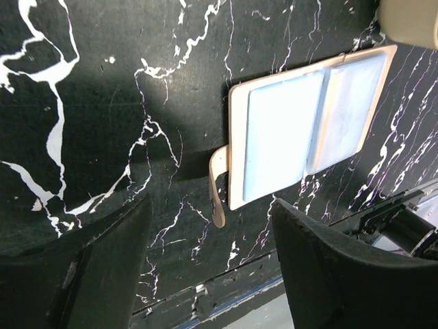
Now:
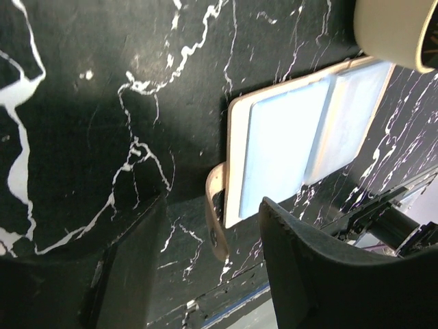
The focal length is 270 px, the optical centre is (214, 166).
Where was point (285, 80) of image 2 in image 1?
[281, 71]
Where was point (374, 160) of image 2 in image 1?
[382, 157]
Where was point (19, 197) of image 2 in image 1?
[54, 159]
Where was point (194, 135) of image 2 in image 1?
[199, 117]
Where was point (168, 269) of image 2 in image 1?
[177, 245]
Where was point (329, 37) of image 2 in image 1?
[321, 33]
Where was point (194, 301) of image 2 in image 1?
[202, 285]
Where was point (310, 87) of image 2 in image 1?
[304, 77]
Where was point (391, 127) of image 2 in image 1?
[396, 124]
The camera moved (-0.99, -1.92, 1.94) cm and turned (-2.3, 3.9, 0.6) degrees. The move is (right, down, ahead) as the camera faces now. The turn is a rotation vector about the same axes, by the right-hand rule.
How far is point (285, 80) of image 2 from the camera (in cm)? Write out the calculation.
In image 1: (281, 71)
Lens distortion: small
Without the rotation = (281, 71) rotated by (2.3, -3.9, -0.6) degrees = (262, 60)
Disparity in x = 262 − 285 = -23 px
Pixels from centre = 262 − 214 = 48 px
Depth = (focal length × move right − pixels from centre × move ahead) / disparity = (270 × (-0.99) − 48 × 1.94) / (-23) = (-267.3 − 93.12) / (-23) = -360.42 / (-23) = 15.7 cm
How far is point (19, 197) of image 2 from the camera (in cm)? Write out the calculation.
In image 1: (54, 159)
Lens distortion: small
Without the rotation = (54, 159) rotated by (2.3, -3.9, -0.6) degrees = (28, 149)
Disparity in y = 149 − 197 = -48 px
Pixels from centre = 149 − 166 = -17 px
Depth = (focal length × move down − pixels from centre × move ahead) / disparity = (270 × (-1.92) − (-17) × 1.94) / (-48) = (-518.4 − (-32.98)) / (-48) = -485.42 / (-48) = 10.1 cm
